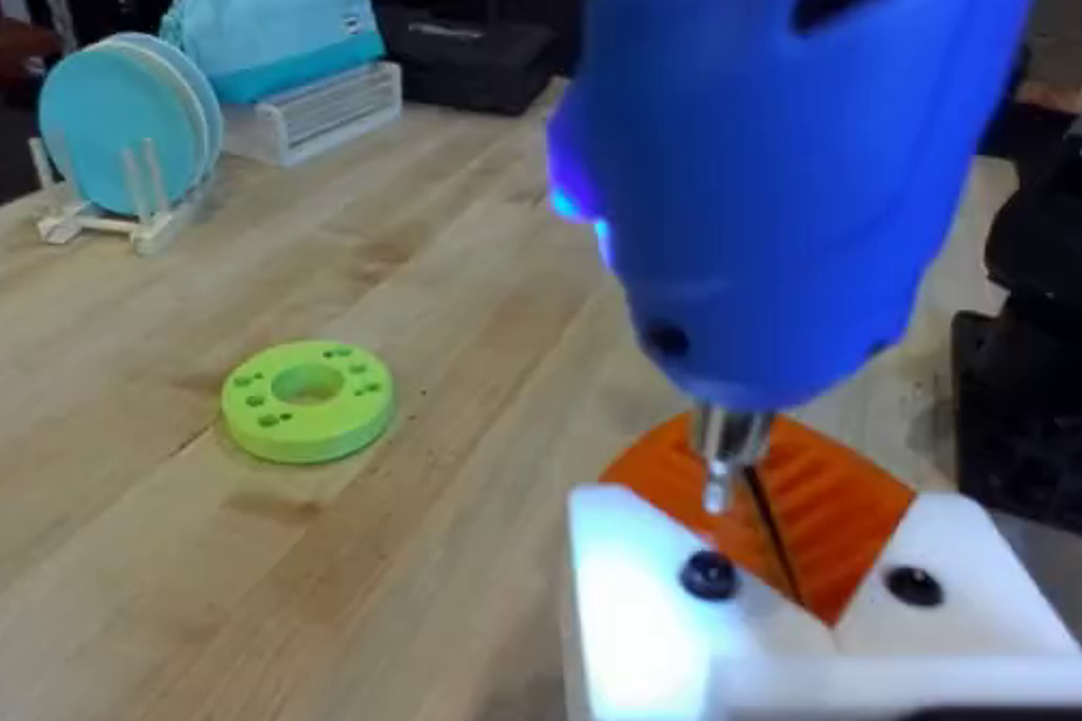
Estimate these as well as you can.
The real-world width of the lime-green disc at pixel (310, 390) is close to 8.8 cm.
